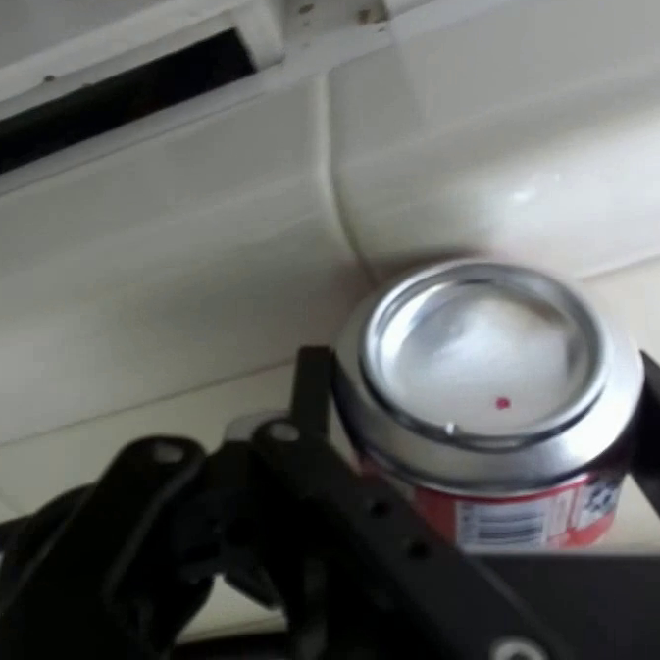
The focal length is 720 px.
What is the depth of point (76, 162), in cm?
22.8
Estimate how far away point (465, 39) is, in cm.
18.9
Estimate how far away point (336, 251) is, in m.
0.173
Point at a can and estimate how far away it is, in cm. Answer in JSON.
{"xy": [490, 377], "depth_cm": 14.8}
